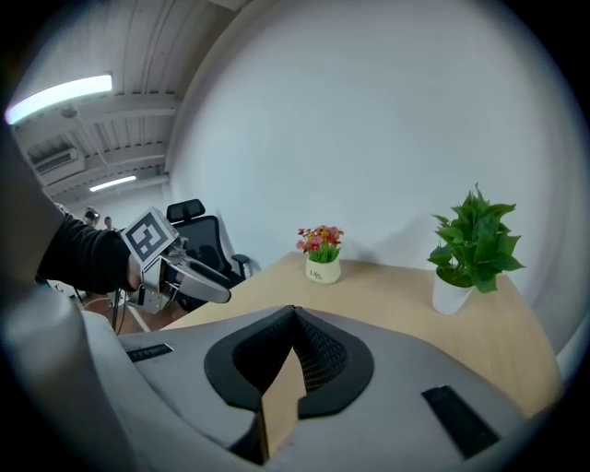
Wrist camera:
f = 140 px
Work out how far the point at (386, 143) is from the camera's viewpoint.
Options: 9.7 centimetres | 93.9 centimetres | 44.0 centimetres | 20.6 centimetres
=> 44.0 centimetres
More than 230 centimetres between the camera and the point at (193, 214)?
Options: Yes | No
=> No
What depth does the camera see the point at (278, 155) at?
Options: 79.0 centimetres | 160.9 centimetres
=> 79.0 centimetres
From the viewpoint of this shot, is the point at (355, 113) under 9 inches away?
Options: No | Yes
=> No
